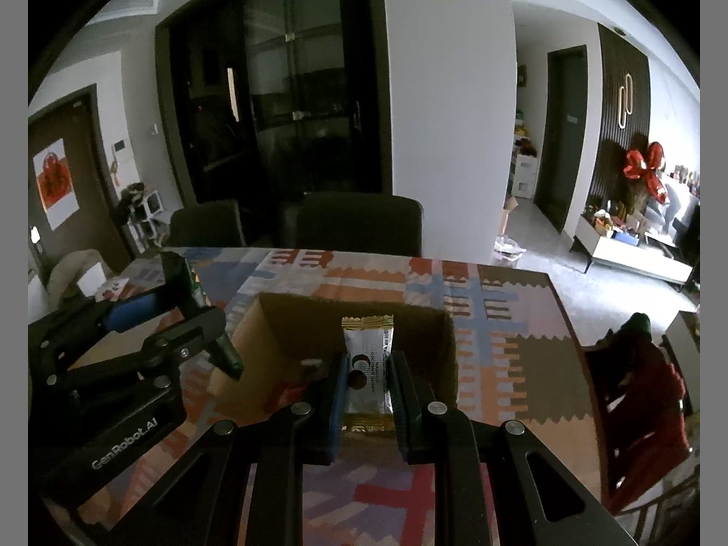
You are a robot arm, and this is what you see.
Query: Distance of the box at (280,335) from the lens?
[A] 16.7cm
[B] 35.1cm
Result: B
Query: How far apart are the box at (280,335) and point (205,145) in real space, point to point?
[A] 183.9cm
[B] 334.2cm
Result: A
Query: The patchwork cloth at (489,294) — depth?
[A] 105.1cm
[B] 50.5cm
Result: B
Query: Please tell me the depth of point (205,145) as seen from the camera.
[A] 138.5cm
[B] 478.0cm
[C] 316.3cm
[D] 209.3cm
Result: A
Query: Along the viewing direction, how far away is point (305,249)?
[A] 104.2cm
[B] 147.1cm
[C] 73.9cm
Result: C
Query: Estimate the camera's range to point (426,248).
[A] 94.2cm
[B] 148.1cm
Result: B
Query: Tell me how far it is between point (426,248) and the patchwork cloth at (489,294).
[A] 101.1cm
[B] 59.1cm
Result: A
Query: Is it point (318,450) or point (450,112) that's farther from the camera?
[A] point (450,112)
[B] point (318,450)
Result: A
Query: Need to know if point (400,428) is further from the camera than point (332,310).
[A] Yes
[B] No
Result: B
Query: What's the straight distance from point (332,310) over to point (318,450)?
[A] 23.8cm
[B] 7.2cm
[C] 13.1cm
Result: A
